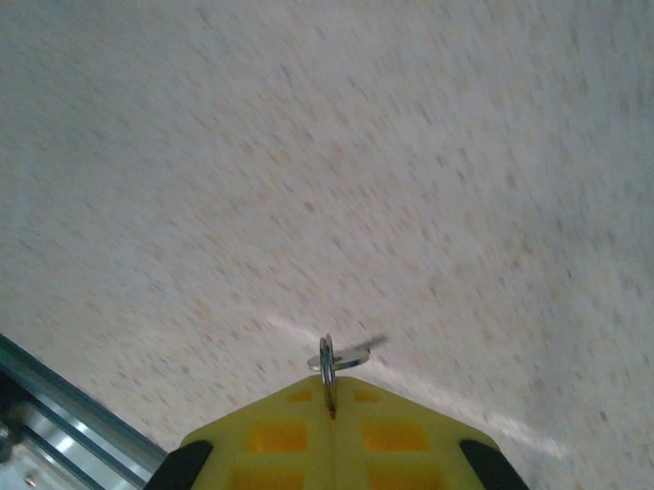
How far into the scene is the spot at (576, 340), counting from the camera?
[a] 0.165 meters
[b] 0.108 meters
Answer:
a
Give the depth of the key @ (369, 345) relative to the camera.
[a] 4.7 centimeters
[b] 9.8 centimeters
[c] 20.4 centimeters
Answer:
c
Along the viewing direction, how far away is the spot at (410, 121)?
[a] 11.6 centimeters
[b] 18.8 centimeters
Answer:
b
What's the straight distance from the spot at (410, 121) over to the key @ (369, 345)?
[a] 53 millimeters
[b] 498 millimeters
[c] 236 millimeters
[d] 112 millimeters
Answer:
d
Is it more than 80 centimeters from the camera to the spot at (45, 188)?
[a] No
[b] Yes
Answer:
a
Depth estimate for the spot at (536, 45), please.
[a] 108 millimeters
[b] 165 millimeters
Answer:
b
